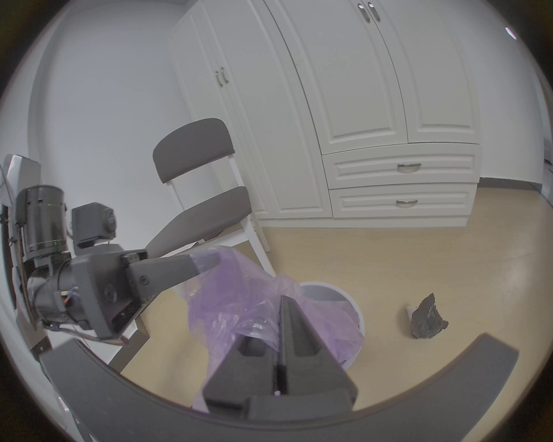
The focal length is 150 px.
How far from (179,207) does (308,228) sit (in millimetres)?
777

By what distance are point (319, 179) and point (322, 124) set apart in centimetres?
27.2

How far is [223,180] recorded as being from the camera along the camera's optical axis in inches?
42.30

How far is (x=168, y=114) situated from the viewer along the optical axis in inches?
32.79

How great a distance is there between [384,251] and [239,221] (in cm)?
66.6

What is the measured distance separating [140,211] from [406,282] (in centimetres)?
148.0

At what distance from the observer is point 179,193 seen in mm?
1020

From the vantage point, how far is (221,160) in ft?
3.171

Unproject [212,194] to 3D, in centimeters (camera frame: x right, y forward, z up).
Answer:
(-57.2, 124.6, 23.7)

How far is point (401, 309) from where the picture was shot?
37.3cm

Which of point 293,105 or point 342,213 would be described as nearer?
point 293,105

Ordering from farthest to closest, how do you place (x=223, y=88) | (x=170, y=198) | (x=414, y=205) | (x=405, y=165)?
(x=170, y=198) → (x=223, y=88) → (x=414, y=205) → (x=405, y=165)

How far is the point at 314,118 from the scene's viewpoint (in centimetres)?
58.6

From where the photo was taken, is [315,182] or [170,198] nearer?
[315,182]

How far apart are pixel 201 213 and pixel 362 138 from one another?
0.714m

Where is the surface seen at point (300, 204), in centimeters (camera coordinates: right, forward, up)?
(14.2, 89.7, 10.5)

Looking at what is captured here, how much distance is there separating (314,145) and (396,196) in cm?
46.9

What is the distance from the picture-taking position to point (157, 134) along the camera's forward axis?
797 millimetres

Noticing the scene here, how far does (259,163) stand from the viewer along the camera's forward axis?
854mm

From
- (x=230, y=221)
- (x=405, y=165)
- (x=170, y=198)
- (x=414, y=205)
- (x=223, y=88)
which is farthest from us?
(x=170, y=198)

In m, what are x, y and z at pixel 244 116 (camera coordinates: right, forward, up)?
(-0.177, 0.709, 0.580)

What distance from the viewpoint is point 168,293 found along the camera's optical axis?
2.695ft
